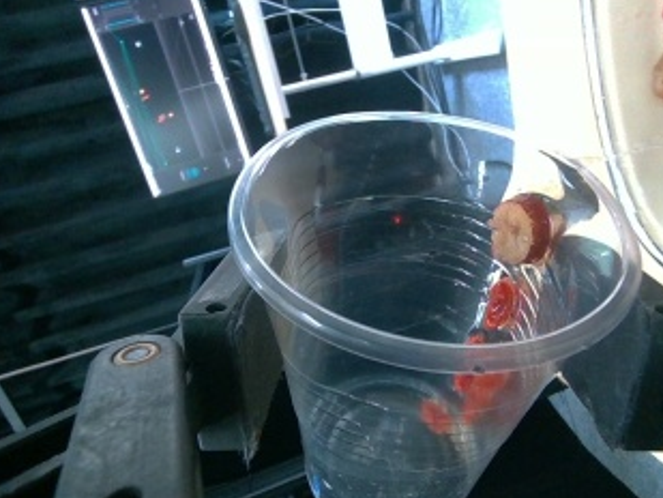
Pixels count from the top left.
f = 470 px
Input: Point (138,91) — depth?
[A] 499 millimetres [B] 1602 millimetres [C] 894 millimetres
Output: B
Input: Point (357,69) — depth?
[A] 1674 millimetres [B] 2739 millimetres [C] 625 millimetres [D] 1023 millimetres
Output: A
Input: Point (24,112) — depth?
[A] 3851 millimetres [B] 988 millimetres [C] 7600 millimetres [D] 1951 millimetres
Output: D
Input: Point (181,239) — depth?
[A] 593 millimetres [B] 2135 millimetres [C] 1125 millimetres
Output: B
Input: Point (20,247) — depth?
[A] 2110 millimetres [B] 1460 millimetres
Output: A
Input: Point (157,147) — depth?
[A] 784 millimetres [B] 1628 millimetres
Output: B
